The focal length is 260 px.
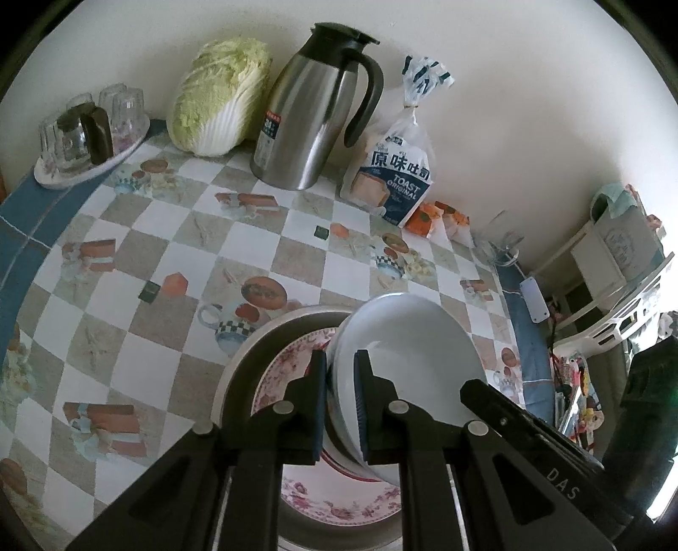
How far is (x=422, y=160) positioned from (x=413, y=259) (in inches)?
6.58

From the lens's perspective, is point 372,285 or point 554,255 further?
point 554,255

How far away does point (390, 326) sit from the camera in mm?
160

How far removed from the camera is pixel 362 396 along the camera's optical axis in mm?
89

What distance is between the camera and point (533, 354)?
458 millimetres

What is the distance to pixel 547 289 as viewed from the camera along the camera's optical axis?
691 millimetres

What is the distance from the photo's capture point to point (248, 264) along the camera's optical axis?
298mm

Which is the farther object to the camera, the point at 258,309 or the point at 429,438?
the point at 258,309

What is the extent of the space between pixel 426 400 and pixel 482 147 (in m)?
0.503

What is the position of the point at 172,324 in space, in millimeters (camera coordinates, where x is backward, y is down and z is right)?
(-227, 34, -170)

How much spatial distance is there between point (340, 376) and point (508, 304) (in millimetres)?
544

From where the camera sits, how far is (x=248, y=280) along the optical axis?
0.288m

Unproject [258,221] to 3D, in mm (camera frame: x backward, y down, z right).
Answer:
(-337, -96, -109)

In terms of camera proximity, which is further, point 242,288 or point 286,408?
point 242,288

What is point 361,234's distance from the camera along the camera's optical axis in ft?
1.332

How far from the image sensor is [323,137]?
1.126ft

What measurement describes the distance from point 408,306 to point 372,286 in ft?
0.655

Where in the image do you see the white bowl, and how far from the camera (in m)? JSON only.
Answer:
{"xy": [415, 339], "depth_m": 0.168}

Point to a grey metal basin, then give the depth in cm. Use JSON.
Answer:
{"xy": [237, 382], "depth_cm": 17.3}
